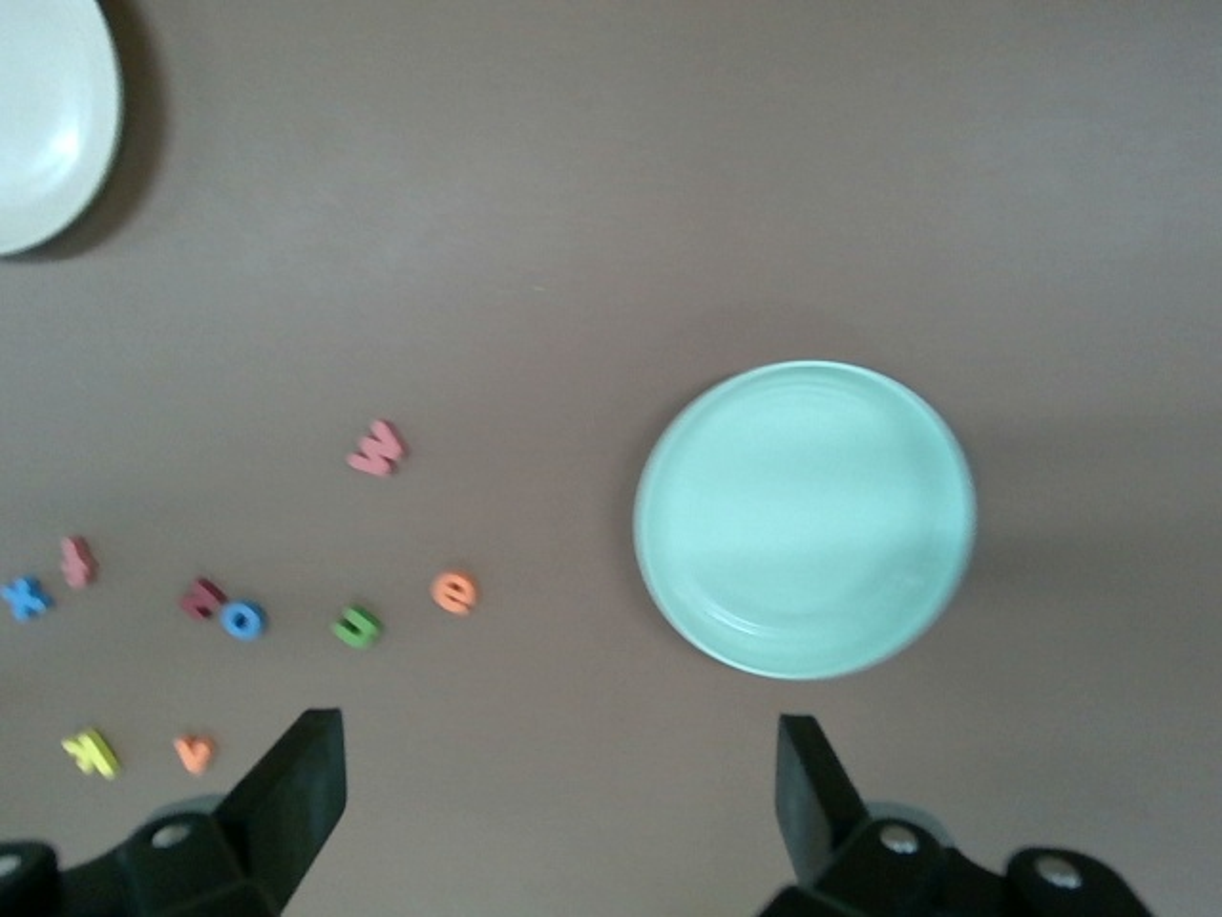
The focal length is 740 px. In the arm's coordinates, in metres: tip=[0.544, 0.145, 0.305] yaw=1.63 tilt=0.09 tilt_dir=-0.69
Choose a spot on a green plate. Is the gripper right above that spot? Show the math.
Green plate: at (802, 518)
Spot straight below the gripper: (623, 468)
Error right in the picture ≈ 0.111 m
Error up in the picture ≈ -0.031 m
Picture right, in the arm's axes = (cos(yaw), sin(yaw)) = (cos(1.63), sin(1.63)) = (-0.059, 0.998)
Picture up, in the arm's axes = (-sin(yaw), cos(yaw)) = (-0.998, -0.059)
Move = error right · picture right + error up · picture up = 0.111 · (-0.059, 0.998) + (-0.031) · (-0.998, -0.059) = (0.024, 0.113) m
Target = tip + move = (0.544, 0.145) + (0.024, 0.113) = (0.568, 0.258) m
Distance to move = √(0.024² + 0.113²) = 0.116 m
Lined up (within 0.02 m)? 0.116 ≥ 0.02, so no
